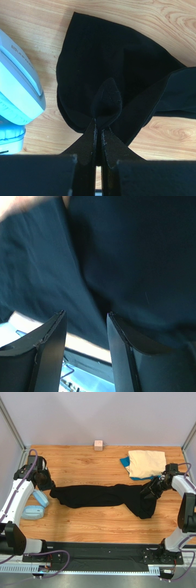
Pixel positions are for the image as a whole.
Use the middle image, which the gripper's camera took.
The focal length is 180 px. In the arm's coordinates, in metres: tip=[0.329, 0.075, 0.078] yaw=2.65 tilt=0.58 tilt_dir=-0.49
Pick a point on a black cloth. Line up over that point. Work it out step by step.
Black cloth: at (143, 257)
Spot straight below the gripper: (114, 276)
Offset right in the picture ~ 0.021 m
Offset up in the picture ~ 0.028 m
Picture right, in the arm's axes = (cos(yaw), sin(yaw)) = (cos(2.65), sin(2.65)) = (-0.882, 0.472)
Picture up, in the arm's axes = (-sin(yaw), cos(yaw)) = (-0.472, -0.882)
Move = offset right * picture right + offset up * picture up = 0.021 * (-0.882, 0.472) + 0.028 * (-0.472, -0.882) = (-0.032, -0.015) m
Goal = tip + move = (0.329, 0.075) + (-0.032, -0.015) = (0.297, 0.060) m
Length of the move = sqrt((-0.032)**2 + (-0.015)**2) = 0.035 m
Lined up to begin with (within 0.02 m)? 0.035 >= 0.02, so no
